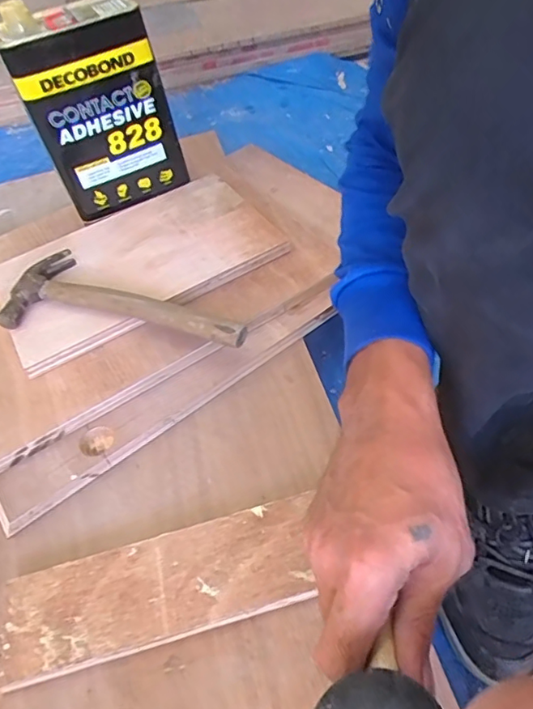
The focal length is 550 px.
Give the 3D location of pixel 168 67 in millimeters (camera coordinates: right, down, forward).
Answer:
(-229, -677, 1280)

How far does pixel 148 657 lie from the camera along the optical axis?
0.443m

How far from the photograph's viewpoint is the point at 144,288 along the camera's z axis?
0.644 metres

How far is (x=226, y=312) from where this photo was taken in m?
0.629

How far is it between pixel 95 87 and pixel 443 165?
59.6 cm

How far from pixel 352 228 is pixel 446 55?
8.32 inches

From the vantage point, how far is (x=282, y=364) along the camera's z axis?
611mm

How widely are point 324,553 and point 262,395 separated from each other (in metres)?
0.325

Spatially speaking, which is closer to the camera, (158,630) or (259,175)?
(158,630)

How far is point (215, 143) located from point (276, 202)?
30.9 centimetres

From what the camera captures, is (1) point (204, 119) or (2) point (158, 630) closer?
(2) point (158, 630)

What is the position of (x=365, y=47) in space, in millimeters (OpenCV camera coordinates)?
(245, -758, 1311)

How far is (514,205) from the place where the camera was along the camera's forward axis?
18.6cm

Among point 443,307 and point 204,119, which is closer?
point 443,307

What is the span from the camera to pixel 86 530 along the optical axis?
0.522 metres

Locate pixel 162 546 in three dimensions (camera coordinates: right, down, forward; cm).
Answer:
(-8.9, 16.5, 48.1)

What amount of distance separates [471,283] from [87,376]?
0.469 m

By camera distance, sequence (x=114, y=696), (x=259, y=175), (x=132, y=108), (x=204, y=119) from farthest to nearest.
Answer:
(x=204, y=119)
(x=259, y=175)
(x=132, y=108)
(x=114, y=696)

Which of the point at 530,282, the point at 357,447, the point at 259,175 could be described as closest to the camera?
the point at 530,282

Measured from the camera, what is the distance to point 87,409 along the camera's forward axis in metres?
0.572

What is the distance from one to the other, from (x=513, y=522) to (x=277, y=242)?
0.402 meters

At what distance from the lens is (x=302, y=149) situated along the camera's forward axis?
1.076m

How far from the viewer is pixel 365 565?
9.77 inches
